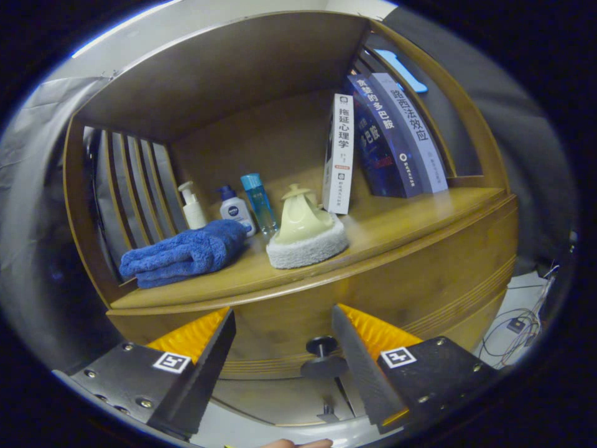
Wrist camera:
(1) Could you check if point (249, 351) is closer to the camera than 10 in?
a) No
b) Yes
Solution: b
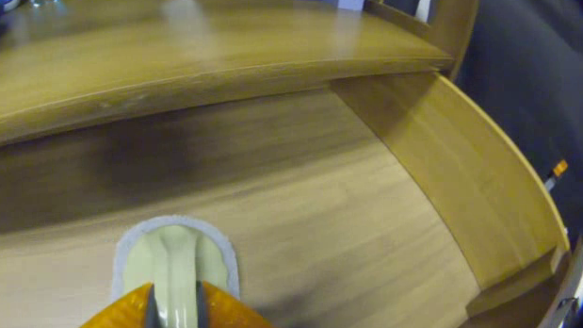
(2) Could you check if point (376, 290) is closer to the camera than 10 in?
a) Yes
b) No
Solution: a
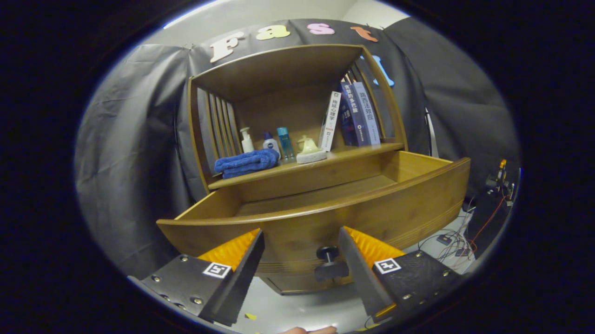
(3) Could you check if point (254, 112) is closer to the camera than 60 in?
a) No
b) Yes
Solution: b
